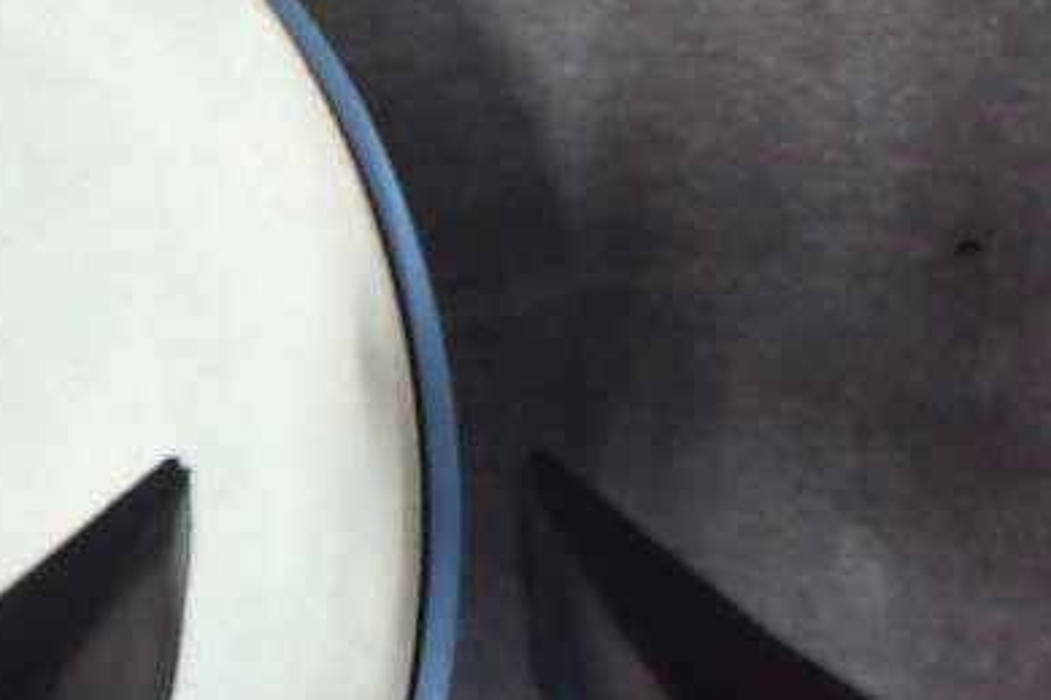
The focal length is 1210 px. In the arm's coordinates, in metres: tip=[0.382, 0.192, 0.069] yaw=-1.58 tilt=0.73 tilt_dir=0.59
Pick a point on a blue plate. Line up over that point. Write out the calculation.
Blue plate: at (441, 452)
Where the gripper would land: (397, 496)
Gap right in the picture ≈ 0.005 m
Gap up in the picture ≈ 0.004 m
Picture right, in the arm's axes = (cos(yaw), sin(yaw)) = (cos(-1.58), sin(-1.58)) = (-0.009, -1.000)
Picture up, in the arm's axes = (-sin(yaw), cos(yaw)) = (1.000, -0.009)
Move = gap right * picture right + gap up * picture up = 0.005 * (-0.009, -1.000) + 0.004 * (1.000, -0.009) = (0.004, -0.005) m
Goal = tip + move = (0.382, 0.192) + (0.004, -0.005) = (0.386, 0.187) m
Length of the move = sqrt(0.004^2 + (-0.005)^2) = 0.006 m
Lined up to begin with (within 0.02 m)? 0.006 < 0.02, so yes
